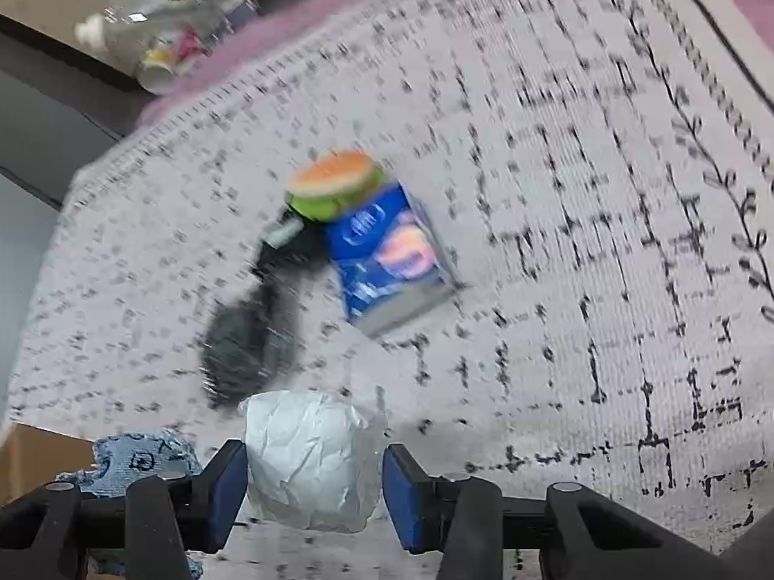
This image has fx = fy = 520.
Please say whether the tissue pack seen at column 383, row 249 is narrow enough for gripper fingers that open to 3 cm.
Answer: no
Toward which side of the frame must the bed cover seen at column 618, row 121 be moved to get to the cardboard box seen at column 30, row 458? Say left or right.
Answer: left
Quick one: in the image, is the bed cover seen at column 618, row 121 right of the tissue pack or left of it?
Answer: right
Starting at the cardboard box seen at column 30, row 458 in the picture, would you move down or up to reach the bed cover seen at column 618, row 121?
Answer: up
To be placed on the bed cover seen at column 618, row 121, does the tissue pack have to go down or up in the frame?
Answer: up
